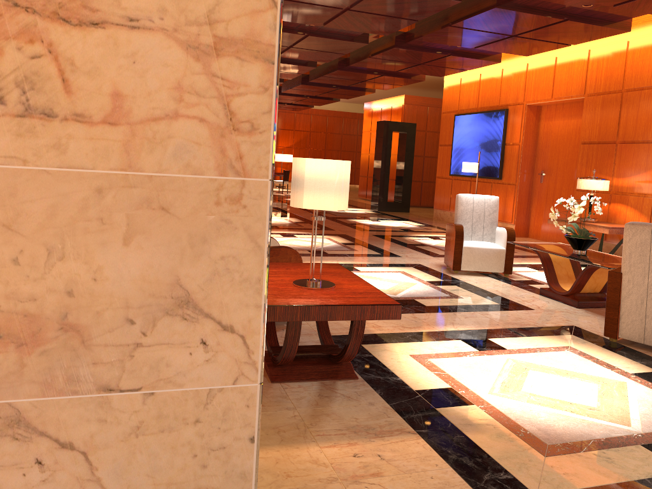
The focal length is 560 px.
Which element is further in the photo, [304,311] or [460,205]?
[460,205]

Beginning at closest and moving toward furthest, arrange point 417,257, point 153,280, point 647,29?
point 153,280 → point 417,257 → point 647,29

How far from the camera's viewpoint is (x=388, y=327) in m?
4.42

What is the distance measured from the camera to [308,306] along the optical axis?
2.84 meters

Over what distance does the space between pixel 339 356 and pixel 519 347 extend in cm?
157

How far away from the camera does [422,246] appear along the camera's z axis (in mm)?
9210

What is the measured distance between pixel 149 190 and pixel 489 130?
451 inches

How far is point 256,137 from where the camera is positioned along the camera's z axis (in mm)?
1563

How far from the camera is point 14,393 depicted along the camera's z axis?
4.73ft

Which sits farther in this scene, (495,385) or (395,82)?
(395,82)

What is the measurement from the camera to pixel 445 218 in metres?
13.9

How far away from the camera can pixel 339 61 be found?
487 inches

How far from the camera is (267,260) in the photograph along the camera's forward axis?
63.6 inches

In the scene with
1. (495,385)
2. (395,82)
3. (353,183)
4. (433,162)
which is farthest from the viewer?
(353,183)

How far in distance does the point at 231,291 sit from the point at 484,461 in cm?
155

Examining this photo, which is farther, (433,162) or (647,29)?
(433,162)

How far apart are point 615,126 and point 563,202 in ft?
6.39

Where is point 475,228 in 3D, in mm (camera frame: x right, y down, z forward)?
(1916, 89, 7238)

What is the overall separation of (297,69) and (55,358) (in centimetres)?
1173

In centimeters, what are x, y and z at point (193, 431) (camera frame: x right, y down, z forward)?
(-38, 60, 160)

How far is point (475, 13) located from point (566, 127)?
163 inches

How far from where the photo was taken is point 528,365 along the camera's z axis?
3.74 metres

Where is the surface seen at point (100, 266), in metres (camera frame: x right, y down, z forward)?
(-0.59, 0.12, 1.47)
